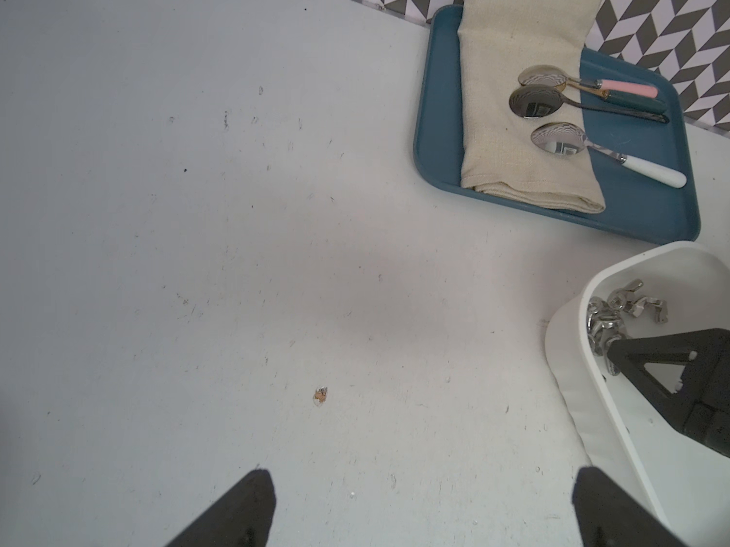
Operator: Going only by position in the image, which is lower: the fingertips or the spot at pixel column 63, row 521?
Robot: the spot at pixel column 63, row 521
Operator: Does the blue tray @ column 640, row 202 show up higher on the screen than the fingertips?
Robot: yes
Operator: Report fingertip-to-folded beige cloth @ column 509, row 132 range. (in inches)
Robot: 12.3
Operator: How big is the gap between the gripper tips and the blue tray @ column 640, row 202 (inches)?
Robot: 15.4
